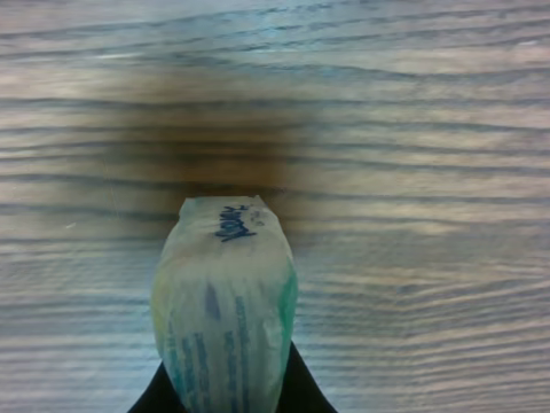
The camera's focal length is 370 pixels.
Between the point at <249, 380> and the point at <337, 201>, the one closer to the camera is the point at <249, 380>.
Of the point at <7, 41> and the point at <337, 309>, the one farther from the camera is the point at <337, 309>.
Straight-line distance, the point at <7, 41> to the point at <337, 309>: 12.6 cm.
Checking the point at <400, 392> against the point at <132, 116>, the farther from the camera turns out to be the point at <400, 392>.
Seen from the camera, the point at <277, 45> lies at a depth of 10.3 cm.
